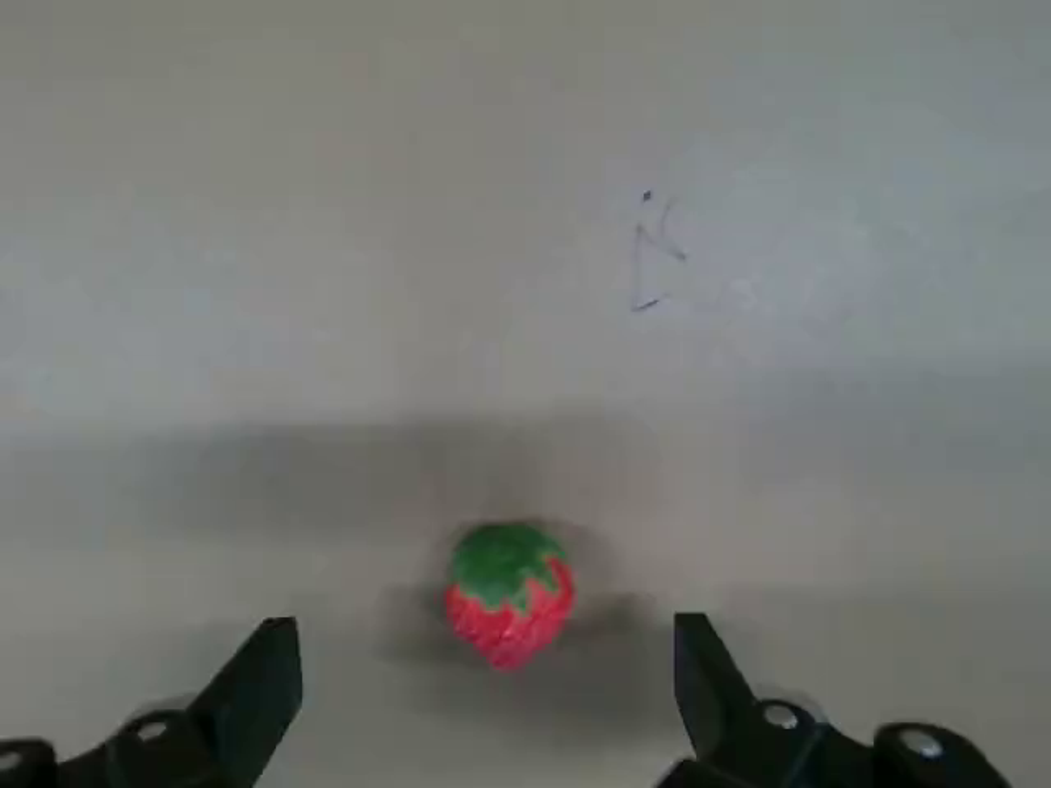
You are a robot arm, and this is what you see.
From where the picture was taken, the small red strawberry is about 15.0 centimeters away.
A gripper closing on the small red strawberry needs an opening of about 3.3 centimeters.
